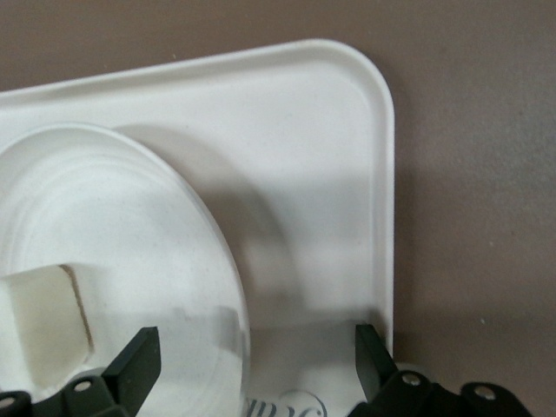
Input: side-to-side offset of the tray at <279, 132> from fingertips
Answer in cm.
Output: My estimate is 1.0 centimetres to the right.
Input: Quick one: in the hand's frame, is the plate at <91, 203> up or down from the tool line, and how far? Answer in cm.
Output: Move the gripper 6.0 centimetres up.
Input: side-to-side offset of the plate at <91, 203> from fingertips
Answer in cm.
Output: My estimate is 9.7 centimetres to the left.
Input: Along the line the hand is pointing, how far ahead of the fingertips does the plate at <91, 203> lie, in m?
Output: About 0.035 metres.
